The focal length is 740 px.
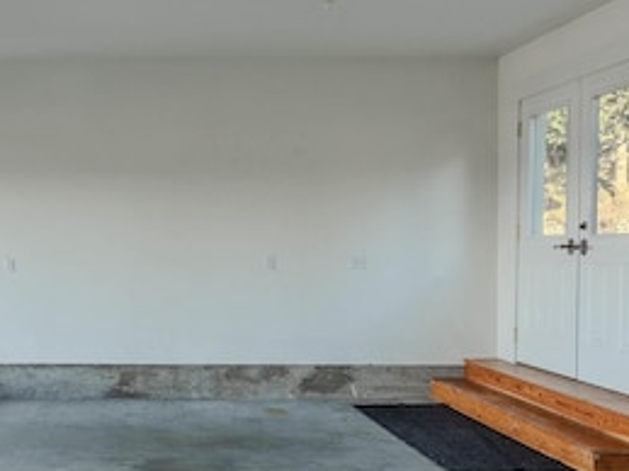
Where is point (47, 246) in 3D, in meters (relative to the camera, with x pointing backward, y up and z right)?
(-5.74, -0.10, -2.16)

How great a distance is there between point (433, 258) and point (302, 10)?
8.22ft

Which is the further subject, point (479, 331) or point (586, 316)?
point (479, 331)

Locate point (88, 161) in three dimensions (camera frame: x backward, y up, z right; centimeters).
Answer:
(-579, 60, -184)

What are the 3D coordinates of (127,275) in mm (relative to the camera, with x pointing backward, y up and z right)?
(-5873, -327, -1520)

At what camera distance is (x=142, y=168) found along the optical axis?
19.3ft

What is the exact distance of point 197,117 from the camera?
19.5 ft

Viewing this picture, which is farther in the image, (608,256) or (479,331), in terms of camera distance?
(479,331)

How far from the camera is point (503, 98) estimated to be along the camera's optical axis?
634 cm

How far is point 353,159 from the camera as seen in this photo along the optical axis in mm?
6209

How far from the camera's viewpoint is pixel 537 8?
5.02 meters

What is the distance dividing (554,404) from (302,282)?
1.95 metres

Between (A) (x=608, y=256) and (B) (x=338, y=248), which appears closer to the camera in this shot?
(A) (x=608, y=256)

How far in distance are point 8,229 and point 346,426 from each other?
299 centimetres

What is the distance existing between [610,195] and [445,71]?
5.87 feet

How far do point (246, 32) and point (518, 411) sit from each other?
3.10 m

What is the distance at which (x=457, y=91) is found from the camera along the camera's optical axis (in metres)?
6.37

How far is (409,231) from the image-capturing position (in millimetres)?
6311

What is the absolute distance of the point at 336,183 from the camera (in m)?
6.19

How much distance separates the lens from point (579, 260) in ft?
17.7

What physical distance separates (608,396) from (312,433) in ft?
5.88
